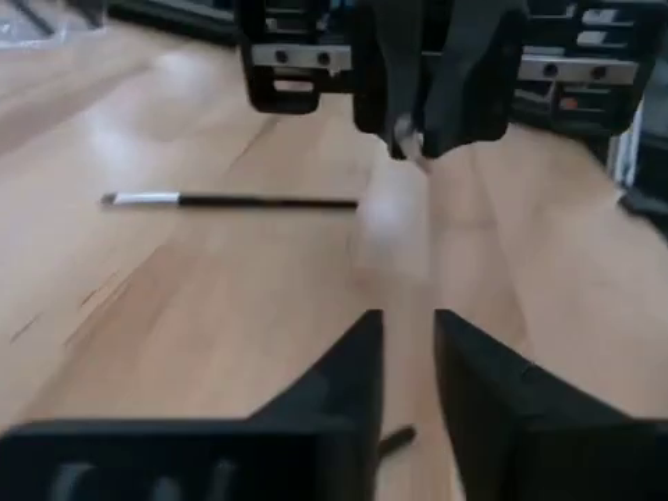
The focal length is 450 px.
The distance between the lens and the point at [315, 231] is 26.1cm.
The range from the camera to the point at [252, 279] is 21.8cm.
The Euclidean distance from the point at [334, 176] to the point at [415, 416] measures 19.5cm.
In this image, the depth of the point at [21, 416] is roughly 14.6cm.
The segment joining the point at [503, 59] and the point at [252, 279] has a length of 14.7cm.
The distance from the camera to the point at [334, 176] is 32.3cm.
